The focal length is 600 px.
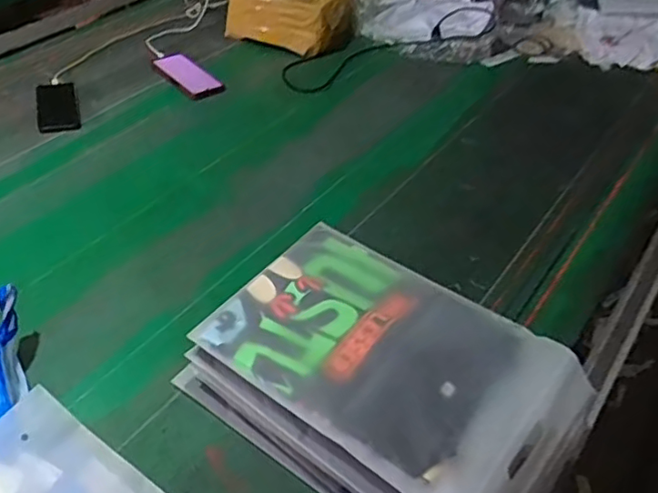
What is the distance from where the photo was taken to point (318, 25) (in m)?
1.305

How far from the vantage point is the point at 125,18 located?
138.6 cm

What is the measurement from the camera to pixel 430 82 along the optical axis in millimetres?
1311

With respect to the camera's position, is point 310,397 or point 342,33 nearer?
point 310,397

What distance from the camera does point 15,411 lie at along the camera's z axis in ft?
1.975

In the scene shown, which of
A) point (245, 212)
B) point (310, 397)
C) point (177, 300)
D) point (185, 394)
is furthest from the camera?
point (245, 212)

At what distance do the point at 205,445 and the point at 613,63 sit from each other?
1223 mm

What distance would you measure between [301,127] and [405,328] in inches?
21.44

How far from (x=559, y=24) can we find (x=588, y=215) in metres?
0.684

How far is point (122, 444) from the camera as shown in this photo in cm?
64.5

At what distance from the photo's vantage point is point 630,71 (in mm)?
1437

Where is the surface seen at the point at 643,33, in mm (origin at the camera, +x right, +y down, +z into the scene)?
(642, -443, 1443)

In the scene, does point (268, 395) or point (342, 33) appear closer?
point (268, 395)

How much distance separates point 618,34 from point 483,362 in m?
1.112

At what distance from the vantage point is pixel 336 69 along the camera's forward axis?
1269 mm

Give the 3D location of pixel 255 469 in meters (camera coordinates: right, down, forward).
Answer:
(-0.082, 0.248, 0.647)

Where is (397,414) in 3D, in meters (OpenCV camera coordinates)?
(0.062, 0.163, 0.592)

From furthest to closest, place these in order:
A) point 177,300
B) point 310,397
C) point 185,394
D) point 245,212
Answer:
point 245,212
point 177,300
point 185,394
point 310,397

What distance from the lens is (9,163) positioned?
38.58 inches

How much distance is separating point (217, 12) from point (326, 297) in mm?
972

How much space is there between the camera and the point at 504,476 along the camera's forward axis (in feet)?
1.834

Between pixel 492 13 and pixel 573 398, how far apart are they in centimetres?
101.8

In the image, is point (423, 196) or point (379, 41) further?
point (379, 41)
